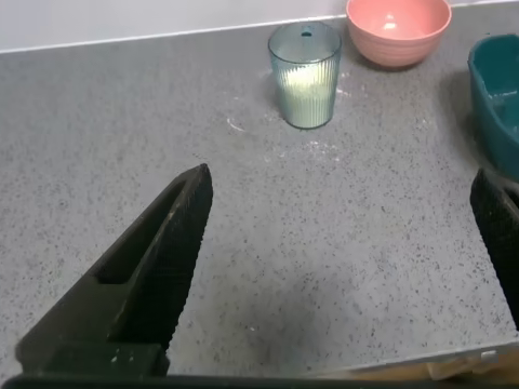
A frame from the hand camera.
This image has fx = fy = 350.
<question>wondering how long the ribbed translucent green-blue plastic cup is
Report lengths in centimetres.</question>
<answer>12.5 centimetres.</answer>
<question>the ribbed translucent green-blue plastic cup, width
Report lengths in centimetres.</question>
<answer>7.5 centimetres.</answer>
